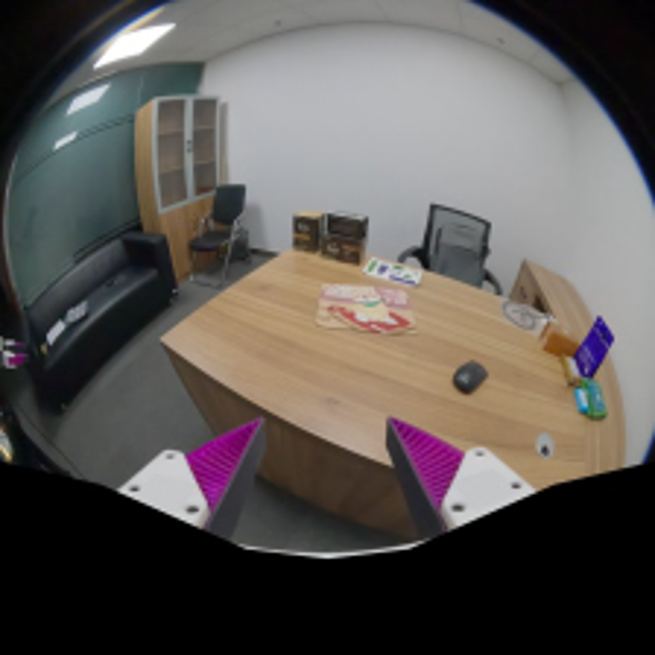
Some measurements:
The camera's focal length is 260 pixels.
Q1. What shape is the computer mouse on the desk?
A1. A rounded oval

Q2. What depth does the camera see the mouse at (469, 375) at? (in inches)
A2. Close to 18.9 inches.

Q3. Report the depth value at pixel (366, 443). (in inches)
A3. 15.8 inches from the camera.

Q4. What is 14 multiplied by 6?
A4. 14 multiplied by 6 is 84.

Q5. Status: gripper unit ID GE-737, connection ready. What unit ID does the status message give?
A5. The unit ID is GE-737.

Q6. Looking at this photo, is pixel (463, 206) or pixel (159, 369) farther from where the picture was taken?
A6. Pixel (463, 206).

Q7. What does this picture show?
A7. It shows an office seen through a wide-angle camera, with a gripper's two fingers in front of a large wooden desk.

Q8. Pixel (437, 191) farther than the wooden worktop at (293, 358) by? (in inches)
A8. It's 41.1 inches deeper.

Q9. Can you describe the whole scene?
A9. A large wooden desk fills the middle of an office, with a computer mouse, some printed flat items and several boxes on it. A black sofa, a chair and a tall cabinet with glass doors stand to the left, and a mesh-backed office chair is behind the desk. Two gripper fingers with purple parts reach in from the bottom.

